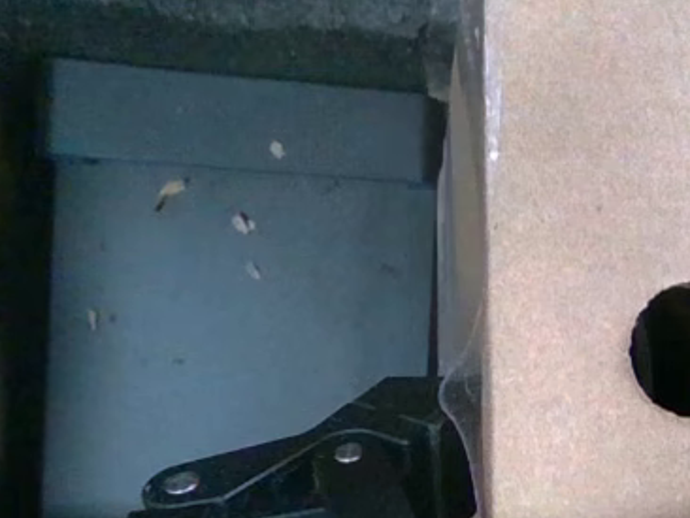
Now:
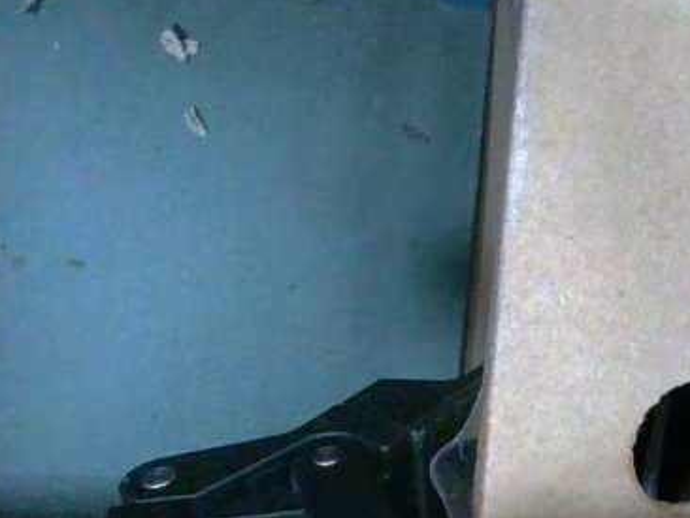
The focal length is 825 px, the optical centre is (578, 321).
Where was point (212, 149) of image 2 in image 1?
[264, 286]
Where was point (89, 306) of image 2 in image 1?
[187, 388]
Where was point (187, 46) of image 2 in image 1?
[249, 224]
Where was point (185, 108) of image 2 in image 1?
[247, 262]
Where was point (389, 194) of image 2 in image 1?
[375, 307]
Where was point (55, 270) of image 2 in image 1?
[166, 367]
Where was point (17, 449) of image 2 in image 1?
[139, 485]
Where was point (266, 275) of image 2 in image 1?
[298, 363]
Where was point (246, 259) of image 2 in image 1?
[285, 353]
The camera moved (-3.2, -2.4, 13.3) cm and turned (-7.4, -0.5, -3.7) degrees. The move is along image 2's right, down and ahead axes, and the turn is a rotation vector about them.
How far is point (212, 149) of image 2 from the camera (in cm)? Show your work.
In image 1: (264, 286)
Lens distortion: small
With the camera's turn undone = (264, 286) rotated by (7.4, 0.5, 3.7) degrees = (274, 158)
Shift in x = 274 - 212 = 62 px
Pixels from centre = 274 - 578 = -304 px
Depth = (focal length * move right - pixels from centre * move ahead) / shift = (825 * (-3.2) - (-304) * 13.3) / 62 = (-2640 - (-4043.2)) / 62 = 1403.2 / 62 = 22.6 cm
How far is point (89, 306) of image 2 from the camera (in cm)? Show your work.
In image 1: (187, 388)
Lens distortion: small
With the camera's turn undone = (187, 388) rotated by (7.4, 0.5, 3.7) degrees = (196, 256)
Shift in x = 196 - 89 = 107 px
Pixels from centre = 196 - 578 = -382 px
Depth = (focal length * move right - pixels from centre * move ahead) / shift = (825 * (-3.2) - (-382) * 13.3) / 107 = (-2640 - (-5080.6)) / 107 = 2440.6 / 107 = 22.8 cm
